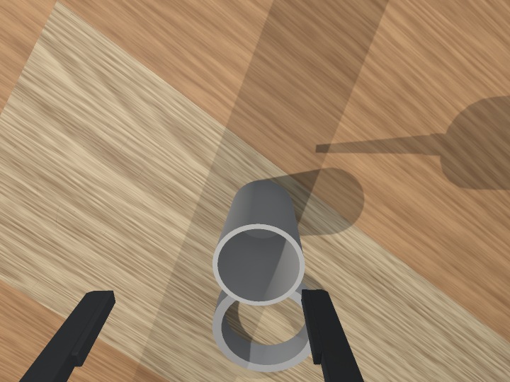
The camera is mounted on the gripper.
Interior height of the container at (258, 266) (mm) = 84
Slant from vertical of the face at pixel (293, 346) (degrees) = 0
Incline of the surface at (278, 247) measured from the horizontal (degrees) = 89
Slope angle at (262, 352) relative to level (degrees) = 90
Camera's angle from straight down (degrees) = 18
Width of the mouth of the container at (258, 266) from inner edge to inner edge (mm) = 47
